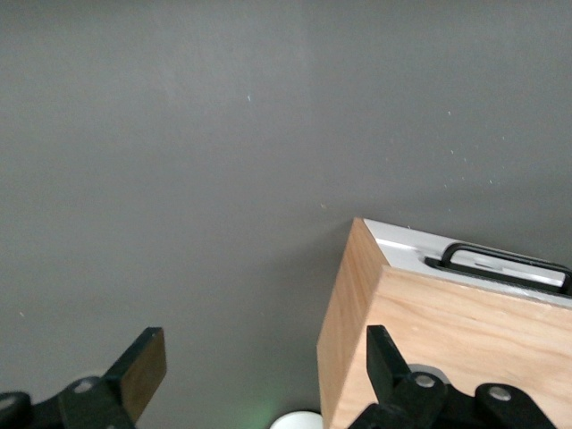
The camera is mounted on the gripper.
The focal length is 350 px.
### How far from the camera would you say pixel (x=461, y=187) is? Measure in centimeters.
55.5 cm

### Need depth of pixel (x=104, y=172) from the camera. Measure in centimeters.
56.6 cm

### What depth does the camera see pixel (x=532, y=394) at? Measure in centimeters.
40.7 cm

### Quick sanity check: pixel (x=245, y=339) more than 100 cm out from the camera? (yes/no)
no

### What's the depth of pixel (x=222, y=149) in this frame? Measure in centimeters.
55.0 cm

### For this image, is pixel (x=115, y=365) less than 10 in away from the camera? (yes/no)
yes

